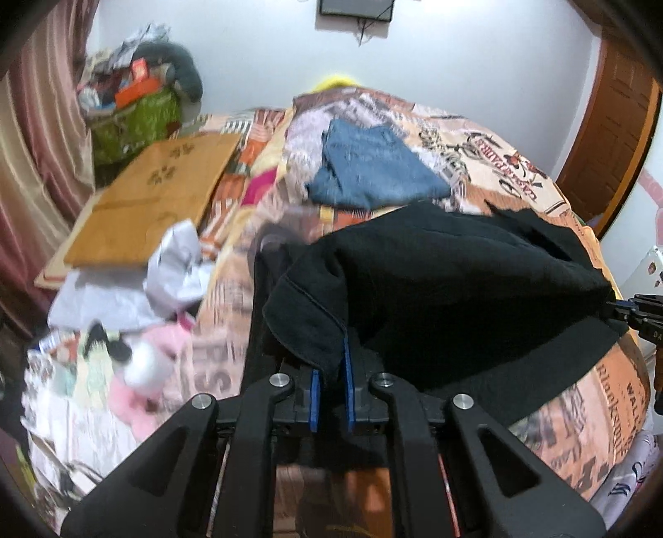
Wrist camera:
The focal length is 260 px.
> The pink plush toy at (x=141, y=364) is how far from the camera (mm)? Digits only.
203
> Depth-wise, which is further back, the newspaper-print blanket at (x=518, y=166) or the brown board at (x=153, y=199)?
newspaper-print blanket
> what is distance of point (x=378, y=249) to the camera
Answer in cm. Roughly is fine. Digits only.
11
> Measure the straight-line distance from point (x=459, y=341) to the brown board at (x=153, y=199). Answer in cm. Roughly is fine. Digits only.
55
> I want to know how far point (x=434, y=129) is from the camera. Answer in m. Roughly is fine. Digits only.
0.62
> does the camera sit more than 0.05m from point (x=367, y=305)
yep
